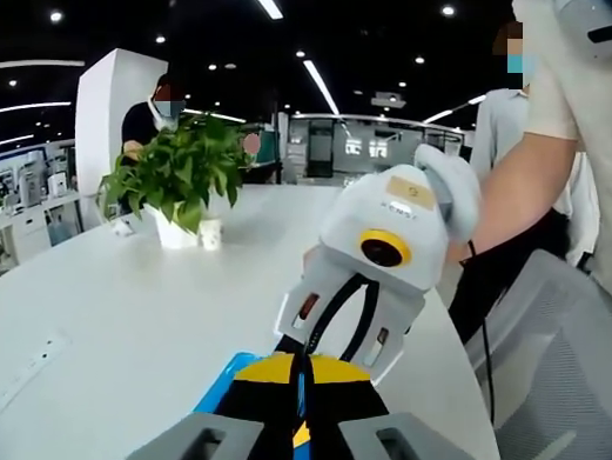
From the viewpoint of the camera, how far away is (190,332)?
0.985 ft

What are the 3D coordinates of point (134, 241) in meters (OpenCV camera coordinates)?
(-0.521, 0.028, 0.627)

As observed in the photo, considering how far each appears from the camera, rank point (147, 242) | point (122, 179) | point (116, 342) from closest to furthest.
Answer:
1. point (116, 342)
2. point (122, 179)
3. point (147, 242)

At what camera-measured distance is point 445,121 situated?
451.4cm

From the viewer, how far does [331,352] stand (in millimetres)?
283

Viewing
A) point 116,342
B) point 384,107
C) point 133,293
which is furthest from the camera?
point 384,107

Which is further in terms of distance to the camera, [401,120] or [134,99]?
[401,120]

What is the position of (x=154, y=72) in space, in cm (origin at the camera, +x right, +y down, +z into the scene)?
(-199.3, -215.9, 237.4)

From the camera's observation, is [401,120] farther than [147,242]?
Yes

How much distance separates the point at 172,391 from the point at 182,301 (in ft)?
0.61

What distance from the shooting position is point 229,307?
365mm

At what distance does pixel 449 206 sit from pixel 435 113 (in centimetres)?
576.5

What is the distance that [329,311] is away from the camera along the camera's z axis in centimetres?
15.0

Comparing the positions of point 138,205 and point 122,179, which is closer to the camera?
point 122,179

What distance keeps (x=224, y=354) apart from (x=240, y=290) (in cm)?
15.6

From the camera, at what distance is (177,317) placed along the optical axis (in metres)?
0.33

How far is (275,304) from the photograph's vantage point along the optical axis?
381 millimetres

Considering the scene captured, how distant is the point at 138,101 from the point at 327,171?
3773 millimetres

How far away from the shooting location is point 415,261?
0.380 feet

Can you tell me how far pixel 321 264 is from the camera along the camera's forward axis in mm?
160

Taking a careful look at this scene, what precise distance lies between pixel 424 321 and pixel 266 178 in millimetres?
1670

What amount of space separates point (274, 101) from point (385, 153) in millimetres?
3744

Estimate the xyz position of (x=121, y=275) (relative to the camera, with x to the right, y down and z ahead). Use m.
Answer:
(-0.402, 0.094, 0.427)
